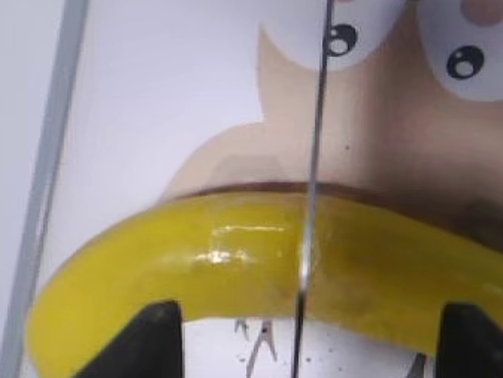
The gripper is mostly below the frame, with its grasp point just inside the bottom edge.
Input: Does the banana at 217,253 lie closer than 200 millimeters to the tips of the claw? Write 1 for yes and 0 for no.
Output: 1
